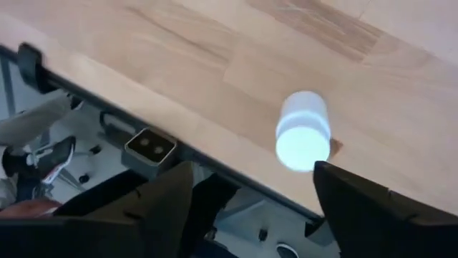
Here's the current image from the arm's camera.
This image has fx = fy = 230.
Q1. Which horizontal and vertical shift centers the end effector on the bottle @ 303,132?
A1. right by 3.7 centimetres and up by 0.2 centimetres

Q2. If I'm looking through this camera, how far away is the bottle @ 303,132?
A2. 15.0 centimetres

